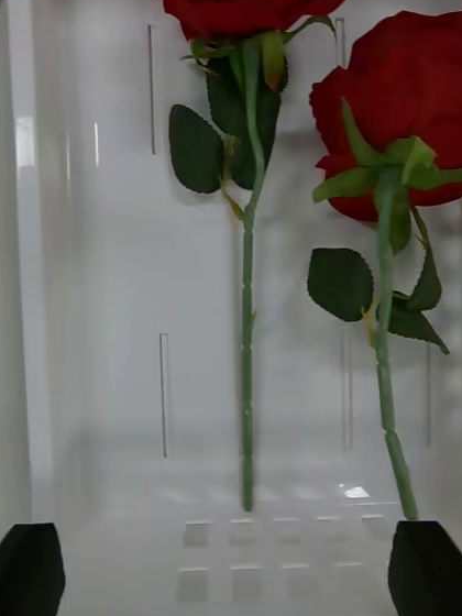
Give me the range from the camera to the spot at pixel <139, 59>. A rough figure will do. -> 10 inches
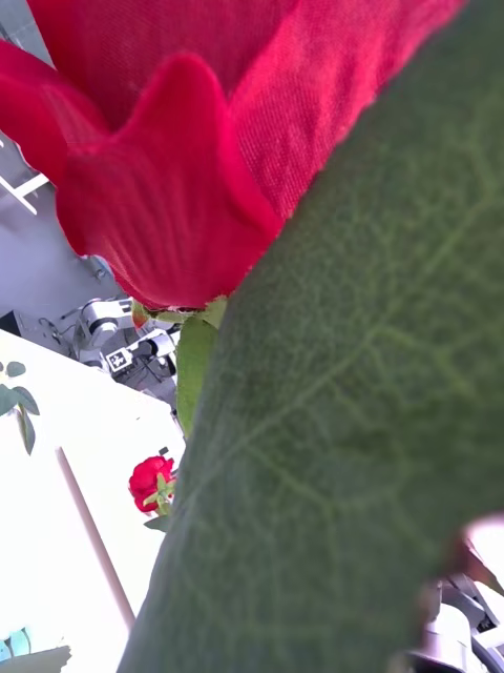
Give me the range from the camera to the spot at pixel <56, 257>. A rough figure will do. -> 154 inches
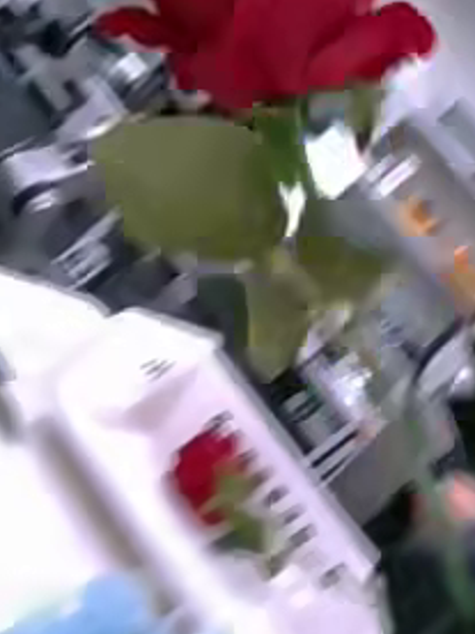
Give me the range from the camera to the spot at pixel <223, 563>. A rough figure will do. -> 34 inches
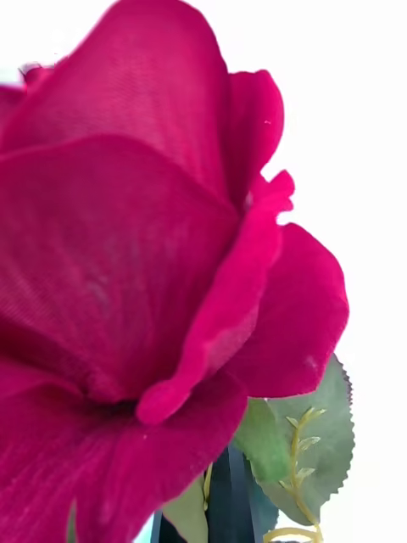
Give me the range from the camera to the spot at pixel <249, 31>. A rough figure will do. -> 8 inches
